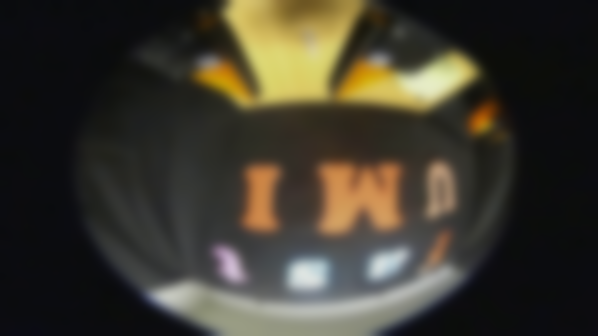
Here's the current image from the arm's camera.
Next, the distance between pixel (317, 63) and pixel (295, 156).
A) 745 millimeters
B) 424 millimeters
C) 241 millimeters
B
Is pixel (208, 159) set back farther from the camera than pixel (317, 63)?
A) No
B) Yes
B
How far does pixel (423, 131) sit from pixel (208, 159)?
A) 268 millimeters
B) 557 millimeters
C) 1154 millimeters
C
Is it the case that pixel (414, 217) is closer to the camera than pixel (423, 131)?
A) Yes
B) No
A
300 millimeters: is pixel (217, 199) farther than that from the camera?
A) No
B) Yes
B
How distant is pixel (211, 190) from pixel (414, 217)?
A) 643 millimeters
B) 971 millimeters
B
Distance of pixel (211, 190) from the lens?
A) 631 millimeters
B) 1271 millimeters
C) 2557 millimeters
A
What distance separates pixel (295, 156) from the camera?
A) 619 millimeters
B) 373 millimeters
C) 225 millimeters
A
